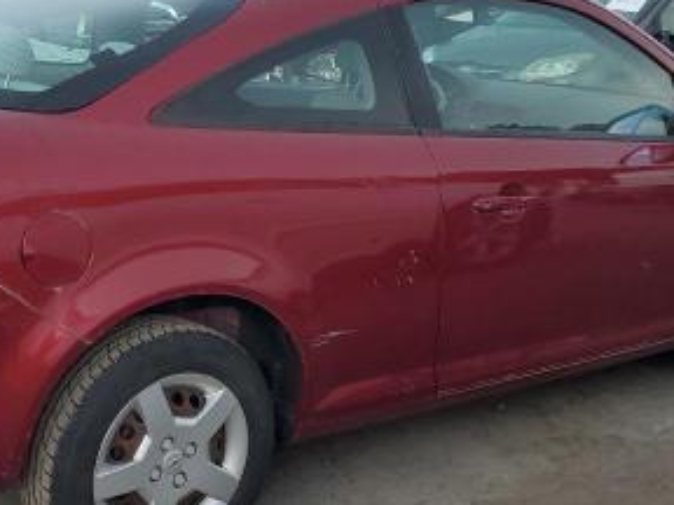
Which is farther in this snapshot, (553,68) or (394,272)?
(553,68)

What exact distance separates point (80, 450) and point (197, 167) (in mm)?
715

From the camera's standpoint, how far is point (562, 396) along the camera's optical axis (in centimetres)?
447

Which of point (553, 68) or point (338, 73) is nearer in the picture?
point (338, 73)

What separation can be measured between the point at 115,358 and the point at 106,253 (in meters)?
0.25

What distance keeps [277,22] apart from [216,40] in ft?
0.64

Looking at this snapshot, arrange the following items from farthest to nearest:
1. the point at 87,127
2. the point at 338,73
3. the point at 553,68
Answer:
the point at 553,68 > the point at 338,73 > the point at 87,127

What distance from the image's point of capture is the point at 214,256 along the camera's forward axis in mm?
2846

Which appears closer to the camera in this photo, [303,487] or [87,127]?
[87,127]

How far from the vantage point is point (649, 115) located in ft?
13.3

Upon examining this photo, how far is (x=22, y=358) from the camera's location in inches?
102

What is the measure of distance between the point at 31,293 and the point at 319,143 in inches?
34.8

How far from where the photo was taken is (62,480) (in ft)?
8.90

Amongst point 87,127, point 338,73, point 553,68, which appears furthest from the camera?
point 553,68

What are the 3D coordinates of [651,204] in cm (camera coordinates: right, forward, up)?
(99, 391, 15)

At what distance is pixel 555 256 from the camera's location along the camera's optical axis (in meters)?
3.64

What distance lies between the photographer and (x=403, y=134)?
328cm

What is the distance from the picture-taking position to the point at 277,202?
2963 millimetres

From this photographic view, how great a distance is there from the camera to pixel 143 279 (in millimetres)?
2723

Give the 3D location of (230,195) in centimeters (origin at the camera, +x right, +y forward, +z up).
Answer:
(-26, 288, 14)

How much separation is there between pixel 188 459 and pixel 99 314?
0.49 m

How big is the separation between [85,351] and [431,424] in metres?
1.74

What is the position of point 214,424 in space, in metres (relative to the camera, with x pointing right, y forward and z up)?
(-0.31, 2.97, -0.43)
